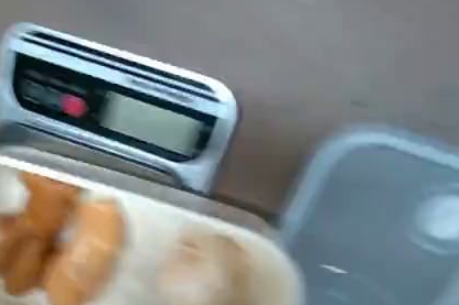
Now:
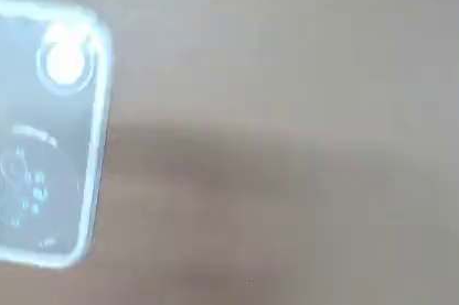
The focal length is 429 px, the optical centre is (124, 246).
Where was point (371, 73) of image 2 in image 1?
out of view
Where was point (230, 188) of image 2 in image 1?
out of view
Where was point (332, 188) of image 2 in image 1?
out of view
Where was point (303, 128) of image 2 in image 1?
out of view
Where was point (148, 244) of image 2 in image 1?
out of view
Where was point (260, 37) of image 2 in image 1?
out of view
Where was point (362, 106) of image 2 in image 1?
out of view
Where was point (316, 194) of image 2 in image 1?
out of view
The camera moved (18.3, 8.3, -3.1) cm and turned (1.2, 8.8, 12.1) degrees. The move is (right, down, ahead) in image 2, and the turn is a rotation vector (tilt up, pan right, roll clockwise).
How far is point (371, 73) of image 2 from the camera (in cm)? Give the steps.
Match in image 1: out of view, so can't triangulate
Depth by eye ≈ 28.1 cm
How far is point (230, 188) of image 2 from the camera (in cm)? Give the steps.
Match in image 1: out of view, so can't triangulate
Depth by eye ≈ 31.9 cm
